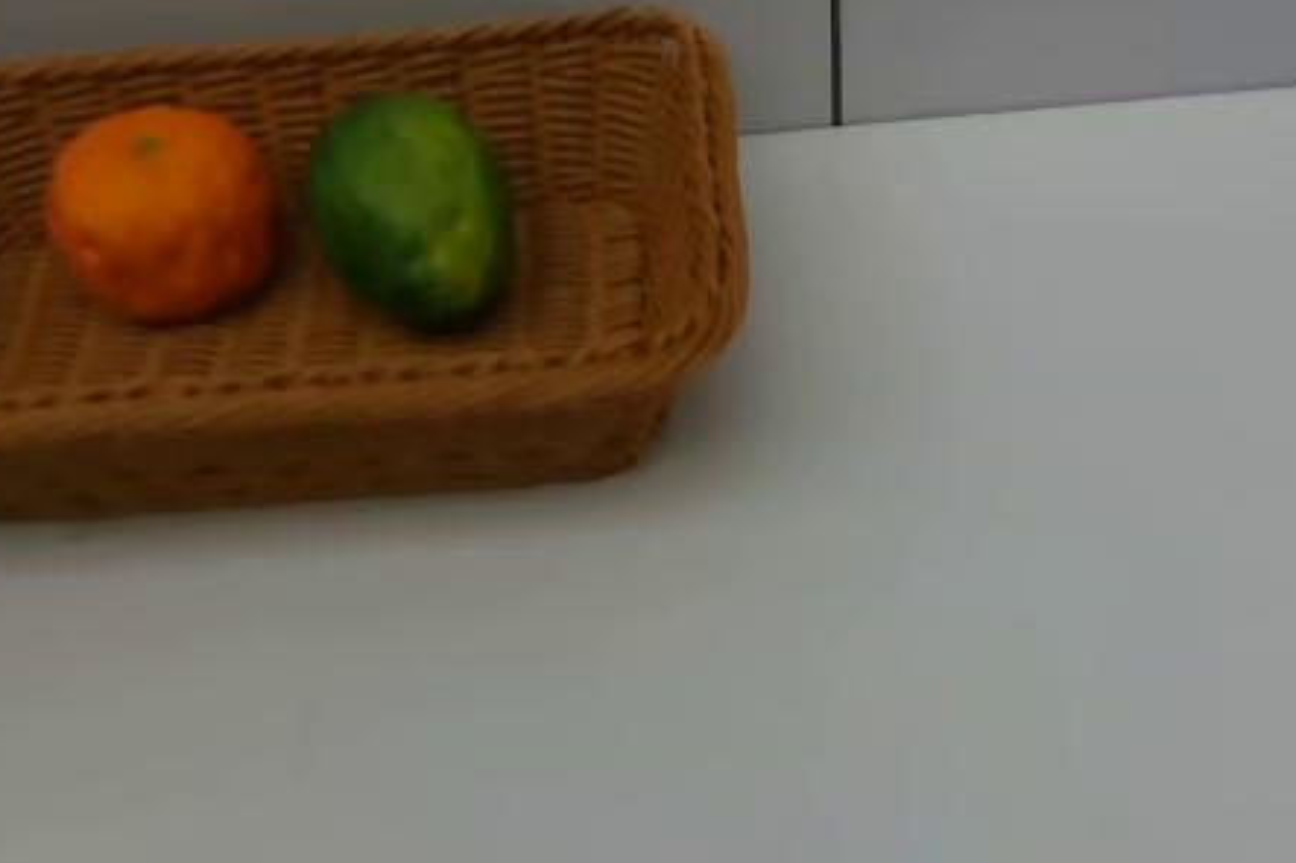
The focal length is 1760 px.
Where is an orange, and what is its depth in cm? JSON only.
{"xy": [156, 212], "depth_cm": 56.8}
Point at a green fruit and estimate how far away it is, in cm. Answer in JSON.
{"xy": [411, 197], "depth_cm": 55.7}
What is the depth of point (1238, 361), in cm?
55.3
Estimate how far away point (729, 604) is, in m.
0.499
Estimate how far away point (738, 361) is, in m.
0.575
